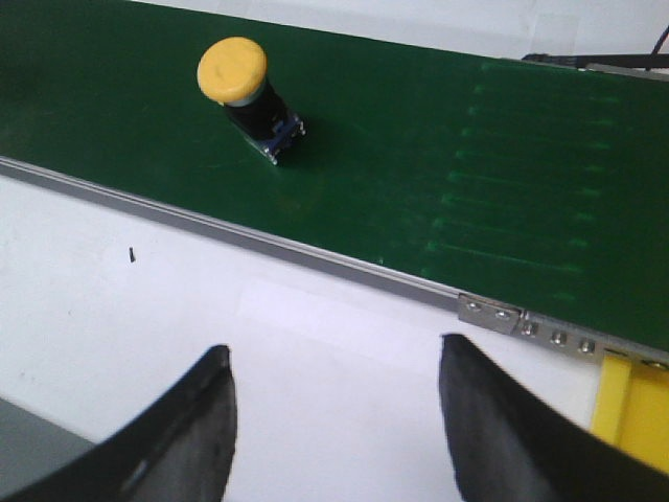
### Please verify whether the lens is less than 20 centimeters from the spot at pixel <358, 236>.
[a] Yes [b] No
b

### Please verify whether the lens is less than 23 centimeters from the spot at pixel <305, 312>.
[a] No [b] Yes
a

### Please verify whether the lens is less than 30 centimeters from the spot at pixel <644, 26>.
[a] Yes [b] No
b

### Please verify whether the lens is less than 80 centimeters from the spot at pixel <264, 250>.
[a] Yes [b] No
a

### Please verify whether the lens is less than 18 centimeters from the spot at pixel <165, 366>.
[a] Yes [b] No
b

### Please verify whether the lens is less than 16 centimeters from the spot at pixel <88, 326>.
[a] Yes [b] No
b

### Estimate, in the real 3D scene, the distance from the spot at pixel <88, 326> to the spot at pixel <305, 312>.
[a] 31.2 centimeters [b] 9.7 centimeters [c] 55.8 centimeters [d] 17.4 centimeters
d

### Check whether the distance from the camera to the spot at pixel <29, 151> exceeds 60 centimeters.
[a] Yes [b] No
b

